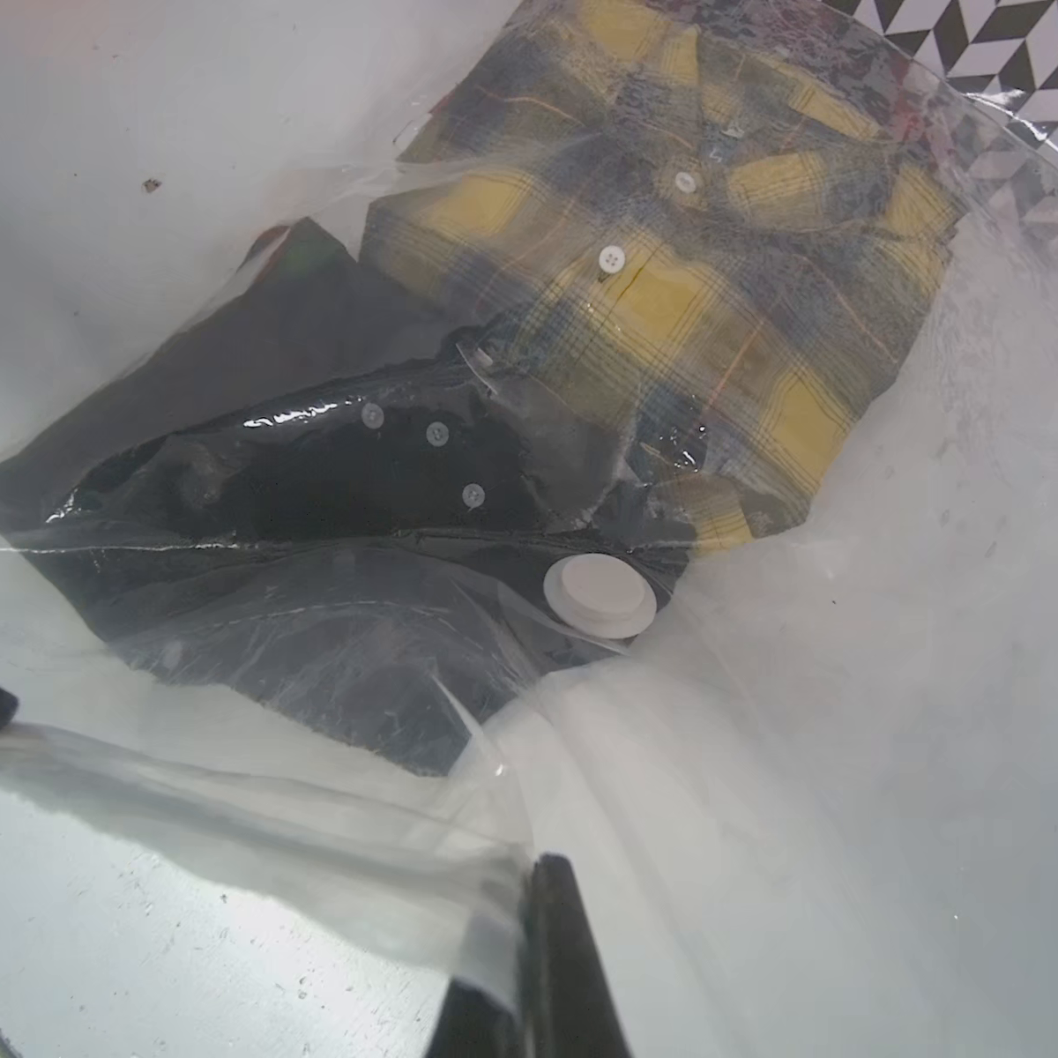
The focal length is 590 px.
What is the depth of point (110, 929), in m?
0.269
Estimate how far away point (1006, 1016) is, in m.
0.282
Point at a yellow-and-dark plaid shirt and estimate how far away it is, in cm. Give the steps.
Pixel: (644, 137)
Edge pixels: (474, 70), (870, 400)
Apparent size = √((870 - 474)² + (400 - 70)²) = 515 px
Physical size ≈ 28.2 cm
Depth = focal length · physical size / apparent size = 590 · 28.2 / 515 = 32.3 cm
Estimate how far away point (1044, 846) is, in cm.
30.5
